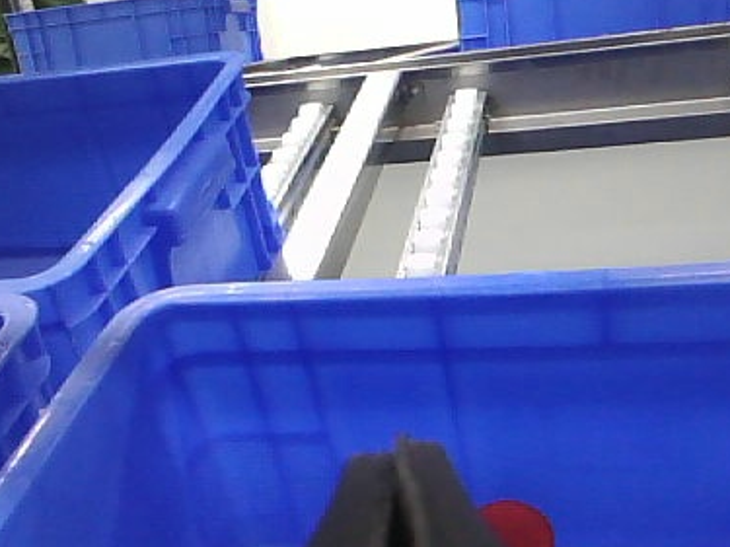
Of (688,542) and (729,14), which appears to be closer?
(688,542)

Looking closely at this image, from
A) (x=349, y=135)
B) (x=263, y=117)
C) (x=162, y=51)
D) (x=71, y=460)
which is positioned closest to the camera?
(x=71, y=460)

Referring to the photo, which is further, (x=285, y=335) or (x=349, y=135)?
(x=349, y=135)

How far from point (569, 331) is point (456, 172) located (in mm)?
444

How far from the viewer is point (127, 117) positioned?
28.37 inches

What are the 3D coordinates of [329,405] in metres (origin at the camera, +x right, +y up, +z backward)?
(-0.016, -0.059, -0.429)

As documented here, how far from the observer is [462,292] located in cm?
38.2

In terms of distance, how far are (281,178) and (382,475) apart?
0.768m

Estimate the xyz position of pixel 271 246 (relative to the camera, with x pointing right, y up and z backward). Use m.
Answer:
(-0.070, 0.020, -0.713)

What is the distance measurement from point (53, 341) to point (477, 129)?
52.7 centimetres

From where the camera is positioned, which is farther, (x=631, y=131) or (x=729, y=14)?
(x=729, y=14)

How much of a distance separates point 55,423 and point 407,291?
144 millimetres

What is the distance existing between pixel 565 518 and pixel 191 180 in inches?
11.40

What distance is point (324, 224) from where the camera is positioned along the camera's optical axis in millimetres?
732

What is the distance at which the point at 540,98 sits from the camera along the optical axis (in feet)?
3.084

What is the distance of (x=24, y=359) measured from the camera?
42.9cm

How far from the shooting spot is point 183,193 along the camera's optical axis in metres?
0.557

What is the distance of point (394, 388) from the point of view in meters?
0.415

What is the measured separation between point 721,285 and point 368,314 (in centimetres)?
13.9

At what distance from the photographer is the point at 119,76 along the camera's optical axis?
2.299ft

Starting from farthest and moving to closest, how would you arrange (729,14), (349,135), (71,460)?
(729,14) → (349,135) → (71,460)

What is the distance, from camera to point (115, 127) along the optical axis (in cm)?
72.8

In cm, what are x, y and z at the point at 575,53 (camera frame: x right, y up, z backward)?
(20.3, 21.2, -91.5)
